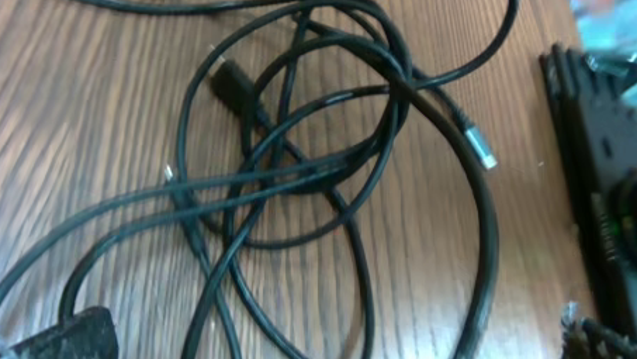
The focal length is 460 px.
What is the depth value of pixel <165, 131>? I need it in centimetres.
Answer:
22.3 centimetres
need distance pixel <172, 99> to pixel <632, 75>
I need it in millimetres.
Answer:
338 millimetres
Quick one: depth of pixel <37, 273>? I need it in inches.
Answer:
7.2 inches
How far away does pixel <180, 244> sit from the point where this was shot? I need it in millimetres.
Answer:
205 millimetres
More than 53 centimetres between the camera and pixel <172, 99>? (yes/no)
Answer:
no
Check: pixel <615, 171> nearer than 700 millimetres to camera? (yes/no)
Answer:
yes
